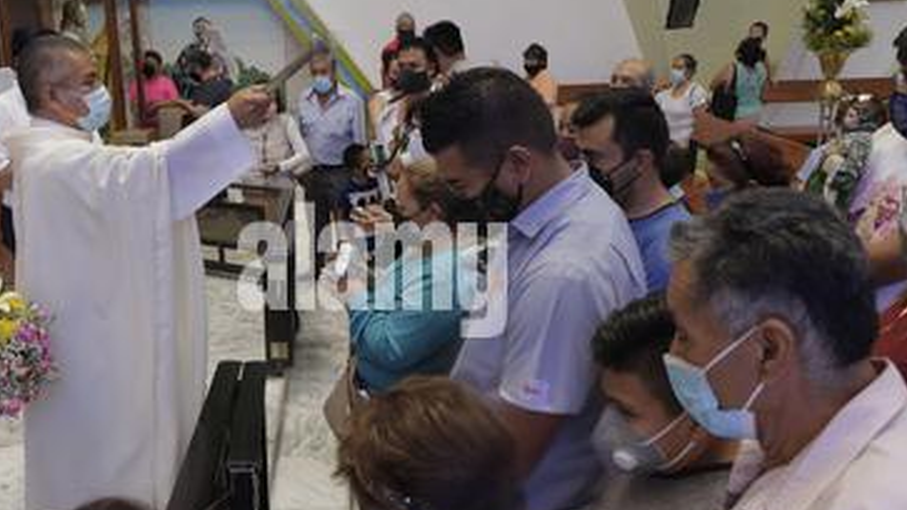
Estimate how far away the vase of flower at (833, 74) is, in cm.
632.2
